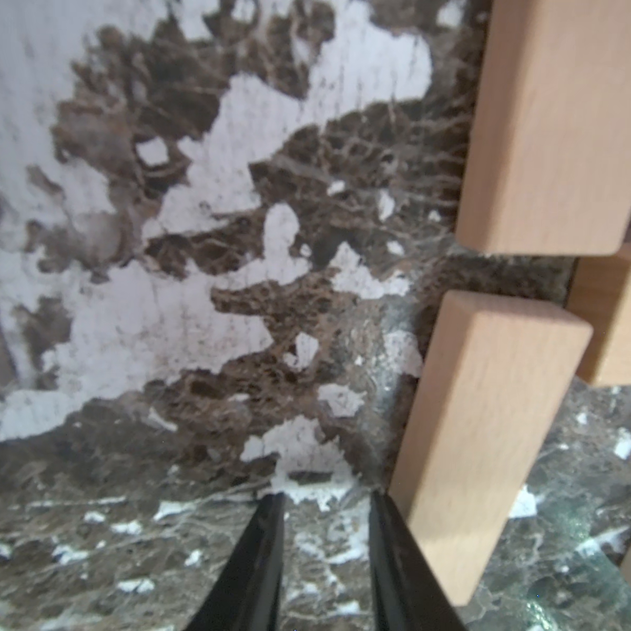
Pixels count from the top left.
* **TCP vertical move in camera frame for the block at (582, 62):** Up
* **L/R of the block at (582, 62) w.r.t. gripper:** Right
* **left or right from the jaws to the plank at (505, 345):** Right
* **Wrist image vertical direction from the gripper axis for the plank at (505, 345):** Up
